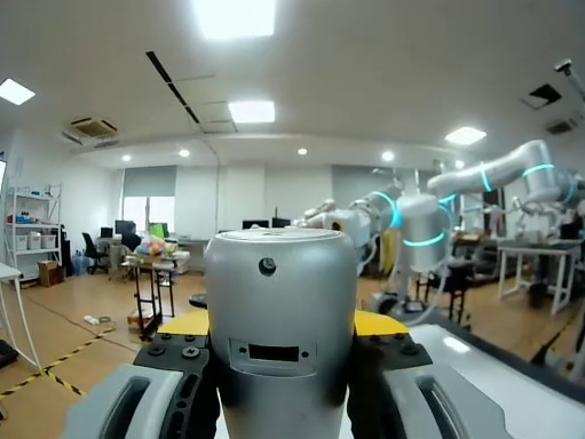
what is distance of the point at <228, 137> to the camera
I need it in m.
3.73
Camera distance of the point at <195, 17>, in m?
1.27
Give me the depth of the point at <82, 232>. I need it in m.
3.60
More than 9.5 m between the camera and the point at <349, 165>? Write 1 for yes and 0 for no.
0
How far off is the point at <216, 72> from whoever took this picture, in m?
2.09
